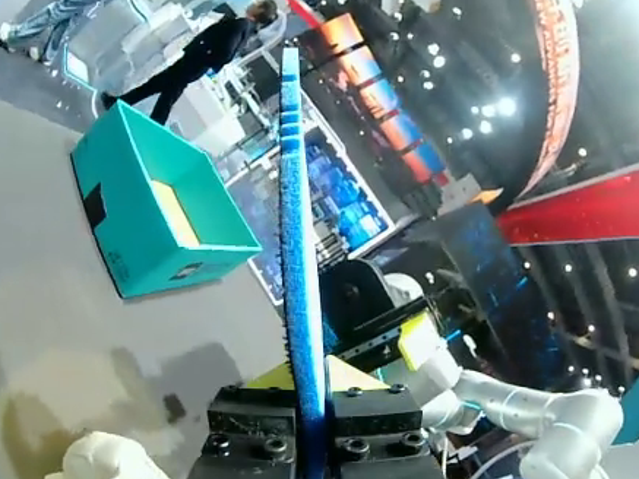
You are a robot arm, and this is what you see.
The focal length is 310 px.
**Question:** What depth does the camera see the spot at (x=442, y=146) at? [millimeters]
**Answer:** 5309 millimeters.

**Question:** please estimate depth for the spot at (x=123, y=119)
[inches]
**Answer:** 15.8 inches.

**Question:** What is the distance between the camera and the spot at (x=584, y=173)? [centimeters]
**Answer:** 306.1 centimeters.

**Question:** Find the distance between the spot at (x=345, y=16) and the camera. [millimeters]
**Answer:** 5382 millimeters.

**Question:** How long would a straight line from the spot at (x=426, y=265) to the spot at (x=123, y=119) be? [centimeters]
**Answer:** 253.7 centimeters.

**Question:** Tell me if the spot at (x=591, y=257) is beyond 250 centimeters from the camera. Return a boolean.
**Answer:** True

